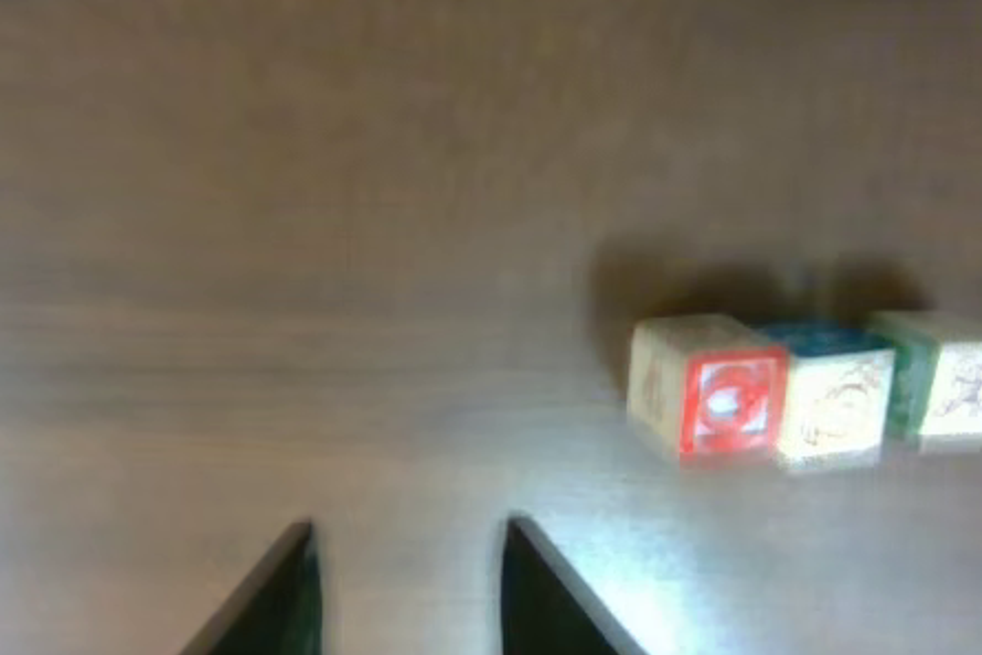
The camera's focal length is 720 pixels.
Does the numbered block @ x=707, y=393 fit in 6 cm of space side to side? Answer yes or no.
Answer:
yes
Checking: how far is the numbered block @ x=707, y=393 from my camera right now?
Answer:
approx. 7.7 in
